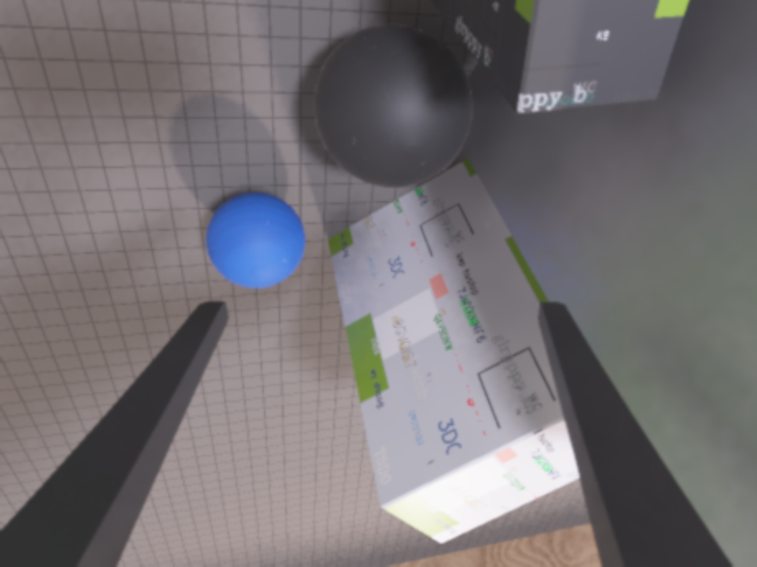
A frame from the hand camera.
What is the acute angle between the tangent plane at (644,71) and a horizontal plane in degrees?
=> 0 degrees
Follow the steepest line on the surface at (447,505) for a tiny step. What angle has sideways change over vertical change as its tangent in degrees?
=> 90 degrees
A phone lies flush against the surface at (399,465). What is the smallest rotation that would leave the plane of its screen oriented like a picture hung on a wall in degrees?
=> 0 degrees
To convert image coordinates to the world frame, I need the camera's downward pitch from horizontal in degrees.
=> 44 degrees
